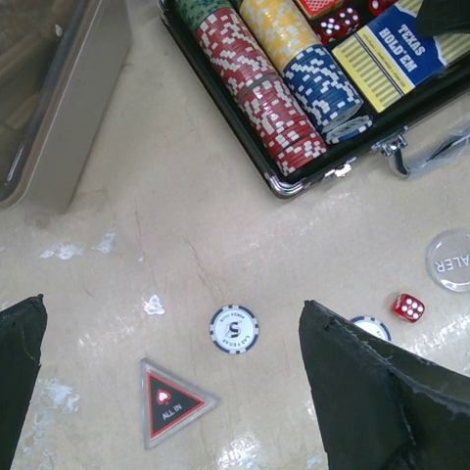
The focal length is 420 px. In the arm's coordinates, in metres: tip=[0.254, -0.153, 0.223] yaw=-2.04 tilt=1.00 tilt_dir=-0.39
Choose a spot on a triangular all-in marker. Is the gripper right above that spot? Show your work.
Triangular all-in marker: pixel (175, 401)
Spot straight below the gripper: (211, 306)
Error right in the picture ≈ -0.029 m
Error up in the picture ≈ -0.076 m
Picture right, in the arm's axes = (cos(yaw), sin(yaw)) = (cos(-2.04), sin(-2.04)) = (-0.452, -0.892)
Picture up, in the arm's axes = (-sin(yaw), cos(yaw)) = (0.892, -0.452)
Move = error right × picture right + error up × picture up = -0.029 × (-0.452, -0.892) + (-0.076) × (0.892, -0.452) = (-0.055, 0.060) m
Goal = tip + move = (0.254, -0.153) + (-0.055, 0.060) = (0.199, -0.093) m
Length of the move = √((-0.055)² + 0.060²) = 0.081 m
Lined up (within 0.02 m)? 0.081 ≥ 0.02, so no
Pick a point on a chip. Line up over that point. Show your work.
Chip: pixel (233, 325)
Spot straight below the gripper: (211, 306)
Error right in the picture ≈ 0.018 m
Error up in the picture ≈ -0.014 m
Picture right, in the arm's axes = (cos(yaw), sin(yaw)) = (cos(-2.04), sin(-2.04)) = (-0.452, -0.892)
Picture up, in the arm's axes = (-sin(yaw), cos(yaw)) = (0.892, -0.452)
Move = error right × picture right + error up × picture up = 0.018 × (-0.452, -0.892) + (-0.014) × (0.892, -0.452) = (-0.021, -0.010) m
Goal = tip + move = (0.254, -0.153) + (-0.021, -0.010) = (0.233, -0.163) m
Length of the move = √((-0.021)² + (-0.010)²) = 0.023 m
Lined up already (within 0.02 m)? 0.023 ≥ 0.02, so no
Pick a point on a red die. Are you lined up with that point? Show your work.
Red die: pixel (406, 307)
Spot straight below the gripper: (211, 306)
Error right in the picture ≈ 0.155 m
Error up in the picture ≈ 0.000 m
Picture right, in the arm's axes = (cos(yaw), sin(yaw)) = (cos(-2.04), sin(-2.04)) = (-0.452, -0.892)
Picture up, in the arm's axes = (-sin(yaw), cos(yaw)) = (0.892, -0.452)
Move = error right × picture right + error up × picture up = 0.155 × (-0.452, -0.892) + 0.000 × (0.892, -0.452) = (-0.070, -0.138) m
Goal = tip + move = (0.254, -0.153) + (-0.070, -0.138) = (0.184, -0.291) m
Length of the move = √((-0.070)² + (-0.138)²) = 0.155 m
Lined up (within 0.02 m)? 0.155 ≥ 0.02, so no
